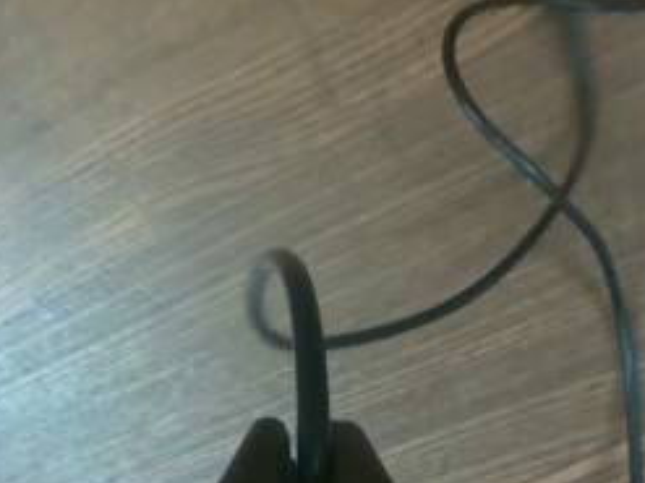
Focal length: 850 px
Pixel (322, 257) appears at a camera distance of 0.268 m.
Seen from the camera, pixel (296, 77) lies at a depth of 0.265 m.
Measured in 3D, the distance from pixel (413, 215) to pixel (207, 173) is 0.068 m.
